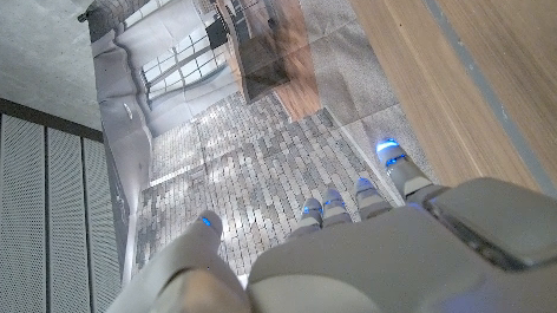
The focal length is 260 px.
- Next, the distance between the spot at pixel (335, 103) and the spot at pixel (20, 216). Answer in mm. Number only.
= 1422
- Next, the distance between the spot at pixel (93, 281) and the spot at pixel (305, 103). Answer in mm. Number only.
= 1397
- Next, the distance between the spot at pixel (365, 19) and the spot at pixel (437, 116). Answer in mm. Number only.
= 263
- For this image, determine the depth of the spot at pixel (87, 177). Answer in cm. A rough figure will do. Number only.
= 147
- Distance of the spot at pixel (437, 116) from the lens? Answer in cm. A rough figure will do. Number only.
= 37
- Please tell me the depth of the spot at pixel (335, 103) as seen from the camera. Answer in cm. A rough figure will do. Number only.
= 59
